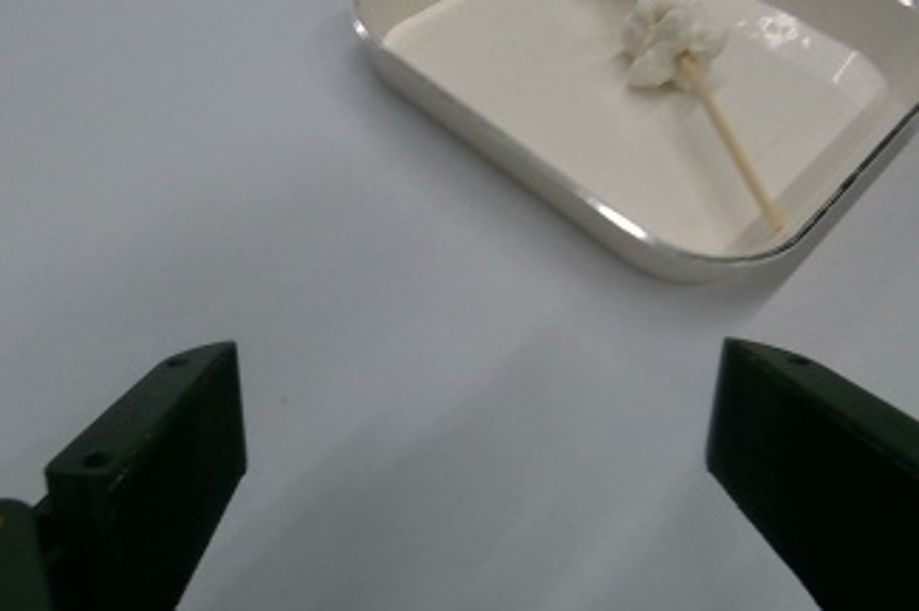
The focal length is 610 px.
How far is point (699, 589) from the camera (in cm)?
12.4
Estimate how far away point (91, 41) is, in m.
0.200
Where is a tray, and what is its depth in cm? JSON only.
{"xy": [832, 66], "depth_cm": 20.8}
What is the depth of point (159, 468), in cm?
7.0
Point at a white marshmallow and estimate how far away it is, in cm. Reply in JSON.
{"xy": [671, 29], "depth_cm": 20.1}
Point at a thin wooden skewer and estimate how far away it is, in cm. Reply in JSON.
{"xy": [691, 66], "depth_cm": 19.7}
